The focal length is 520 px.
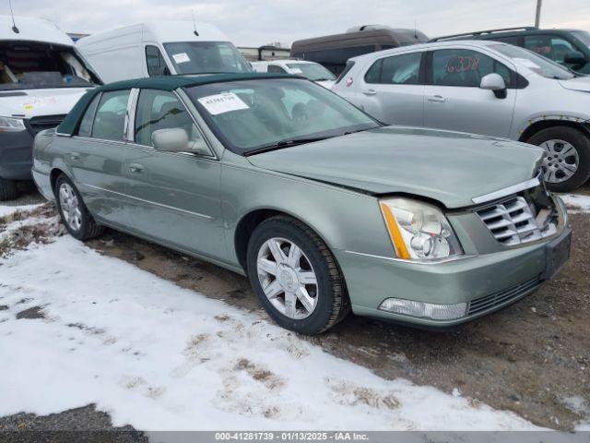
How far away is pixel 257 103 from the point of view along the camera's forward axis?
3.63 meters

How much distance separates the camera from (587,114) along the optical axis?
5277mm

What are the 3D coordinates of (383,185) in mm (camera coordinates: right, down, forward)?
(445, -182, 2578)

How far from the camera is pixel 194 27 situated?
414 inches

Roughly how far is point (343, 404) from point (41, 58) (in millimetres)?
7890

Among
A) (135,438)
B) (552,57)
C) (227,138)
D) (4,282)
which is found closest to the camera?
(135,438)

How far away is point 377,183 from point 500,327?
123 cm

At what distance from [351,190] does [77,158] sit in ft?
9.75

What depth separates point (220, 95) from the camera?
3594mm

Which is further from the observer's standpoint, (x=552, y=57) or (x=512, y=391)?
(x=552, y=57)

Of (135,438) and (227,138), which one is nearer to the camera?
(135,438)

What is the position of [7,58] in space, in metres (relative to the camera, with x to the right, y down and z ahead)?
(-4.38, -2.48, 7.85)

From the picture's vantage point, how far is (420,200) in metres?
2.52

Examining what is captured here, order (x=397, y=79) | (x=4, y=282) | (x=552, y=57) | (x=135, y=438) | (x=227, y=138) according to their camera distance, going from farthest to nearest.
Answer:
(x=552, y=57)
(x=397, y=79)
(x=4, y=282)
(x=227, y=138)
(x=135, y=438)

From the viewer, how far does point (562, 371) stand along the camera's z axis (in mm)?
2607

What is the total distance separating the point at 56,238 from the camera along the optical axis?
510 cm

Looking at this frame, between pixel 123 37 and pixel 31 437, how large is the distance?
33.3 ft

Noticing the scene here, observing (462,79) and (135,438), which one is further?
(462,79)

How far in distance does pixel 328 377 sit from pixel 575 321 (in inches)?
61.3

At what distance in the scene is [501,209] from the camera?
2.59m

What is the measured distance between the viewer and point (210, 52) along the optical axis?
33.5ft

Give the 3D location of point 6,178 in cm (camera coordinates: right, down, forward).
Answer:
(-355, -53, 634)

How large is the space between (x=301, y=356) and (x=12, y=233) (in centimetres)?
377
